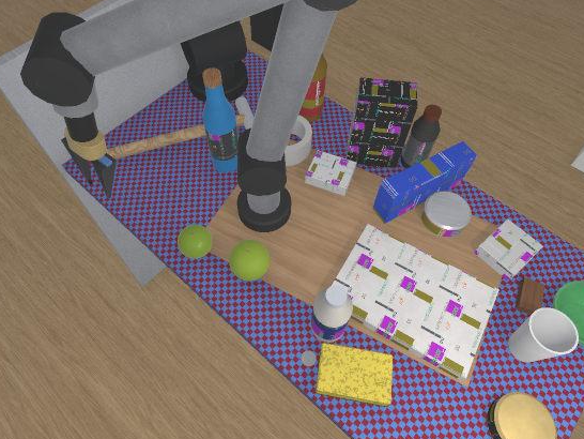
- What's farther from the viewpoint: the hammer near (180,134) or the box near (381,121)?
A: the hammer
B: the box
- A
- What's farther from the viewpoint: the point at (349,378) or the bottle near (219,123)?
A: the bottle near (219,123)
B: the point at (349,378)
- A
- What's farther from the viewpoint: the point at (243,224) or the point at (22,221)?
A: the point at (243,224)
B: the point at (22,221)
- B
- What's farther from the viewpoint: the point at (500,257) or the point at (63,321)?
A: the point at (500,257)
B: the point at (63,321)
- B
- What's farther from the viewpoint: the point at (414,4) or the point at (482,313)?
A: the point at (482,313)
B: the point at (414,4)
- B
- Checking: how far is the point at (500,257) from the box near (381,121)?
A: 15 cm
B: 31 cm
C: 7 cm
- B
